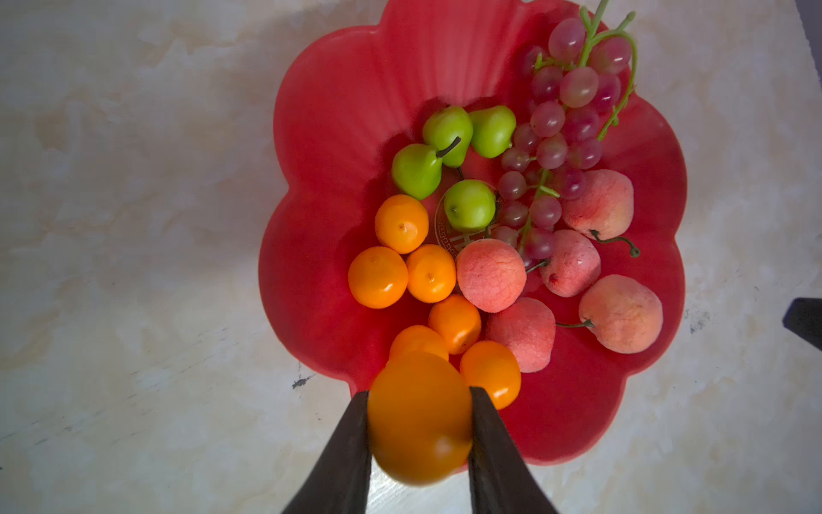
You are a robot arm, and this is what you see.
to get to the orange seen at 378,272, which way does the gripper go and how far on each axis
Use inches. 0.7 in left; 0.3 in up; 2.7 in forward
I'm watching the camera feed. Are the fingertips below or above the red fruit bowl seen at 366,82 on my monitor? below
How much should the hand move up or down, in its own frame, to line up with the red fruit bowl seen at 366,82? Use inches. 3.6 in up
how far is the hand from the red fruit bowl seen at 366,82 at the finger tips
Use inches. 5.8 in
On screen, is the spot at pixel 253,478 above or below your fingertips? below
